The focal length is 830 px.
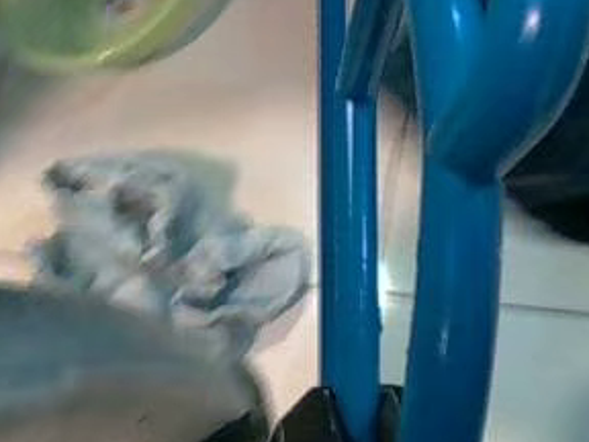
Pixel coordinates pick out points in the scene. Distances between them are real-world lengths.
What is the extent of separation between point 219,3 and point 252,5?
1.79 inches

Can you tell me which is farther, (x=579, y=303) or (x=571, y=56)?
(x=579, y=303)

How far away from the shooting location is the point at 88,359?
0.34 metres

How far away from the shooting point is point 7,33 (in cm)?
103.6

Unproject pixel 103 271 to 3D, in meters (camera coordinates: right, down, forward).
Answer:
(-0.213, 0.055, 0.906)

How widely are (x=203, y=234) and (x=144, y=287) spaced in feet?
0.28

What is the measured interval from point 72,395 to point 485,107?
30.2 cm

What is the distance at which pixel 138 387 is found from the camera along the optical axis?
0.38 m

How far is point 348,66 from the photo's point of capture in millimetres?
114

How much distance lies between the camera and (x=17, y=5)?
41.87 inches

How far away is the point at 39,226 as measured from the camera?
100.3 centimetres

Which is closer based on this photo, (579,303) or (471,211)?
(471,211)

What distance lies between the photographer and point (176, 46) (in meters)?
1.04

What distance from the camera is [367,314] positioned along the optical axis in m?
0.10

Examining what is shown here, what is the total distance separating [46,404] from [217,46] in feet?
2.48

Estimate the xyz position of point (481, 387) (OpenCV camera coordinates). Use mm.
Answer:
(14, 12, 62)

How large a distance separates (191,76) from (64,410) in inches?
28.69

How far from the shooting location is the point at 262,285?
34.27 inches

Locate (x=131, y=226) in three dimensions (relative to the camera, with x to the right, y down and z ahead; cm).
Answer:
(-17.8, 0.6, 89.5)

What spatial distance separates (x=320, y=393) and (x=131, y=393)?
296 mm
